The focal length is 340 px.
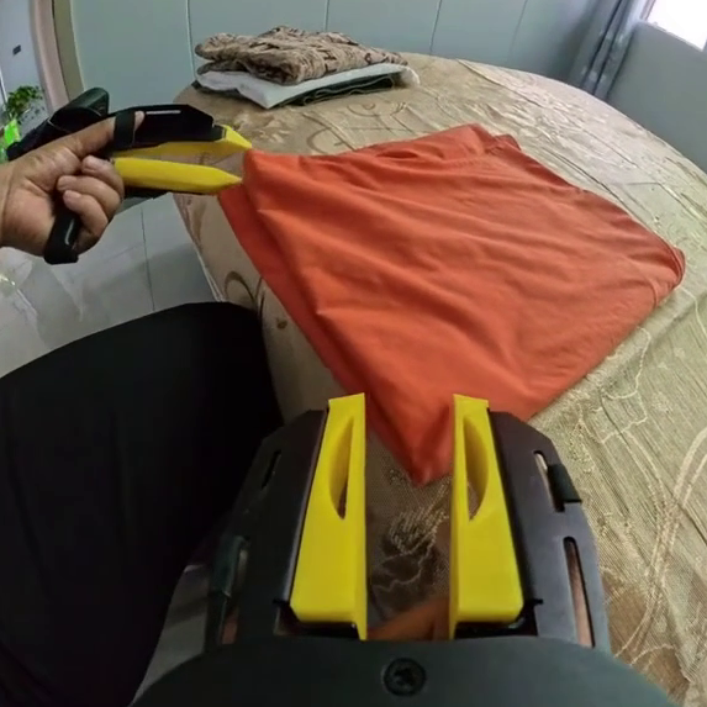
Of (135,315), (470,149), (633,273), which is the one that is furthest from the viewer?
(135,315)

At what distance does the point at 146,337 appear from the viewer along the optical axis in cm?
33.5

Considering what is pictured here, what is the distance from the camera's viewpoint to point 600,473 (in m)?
0.232

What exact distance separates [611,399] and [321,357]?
0.281 metres

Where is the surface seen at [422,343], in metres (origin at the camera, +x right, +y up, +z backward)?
(0.055, 0.009, -0.278)

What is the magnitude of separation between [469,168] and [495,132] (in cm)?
35.4

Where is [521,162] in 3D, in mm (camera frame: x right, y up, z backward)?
(266, 339, -507)

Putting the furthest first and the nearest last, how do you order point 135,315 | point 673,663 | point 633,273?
point 135,315
point 633,273
point 673,663

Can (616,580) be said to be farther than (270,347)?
No

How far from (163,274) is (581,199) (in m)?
1.555

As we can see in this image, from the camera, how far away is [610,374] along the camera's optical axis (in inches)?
11.39

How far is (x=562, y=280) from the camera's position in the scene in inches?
13.60

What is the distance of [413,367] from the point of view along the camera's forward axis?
0.263 metres

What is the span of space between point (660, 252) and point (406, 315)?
447 millimetres

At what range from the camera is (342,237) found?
0.341 m

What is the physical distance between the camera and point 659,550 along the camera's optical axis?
18.6cm

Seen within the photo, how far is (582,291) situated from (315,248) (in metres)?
0.293

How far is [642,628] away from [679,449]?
19.8 cm

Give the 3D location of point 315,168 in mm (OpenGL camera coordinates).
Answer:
(-53, 227, -404)

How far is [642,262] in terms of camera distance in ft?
1.257

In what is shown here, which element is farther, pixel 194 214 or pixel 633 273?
pixel 194 214

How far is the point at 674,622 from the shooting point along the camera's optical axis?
14.2 centimetres

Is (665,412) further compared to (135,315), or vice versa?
(135,315)
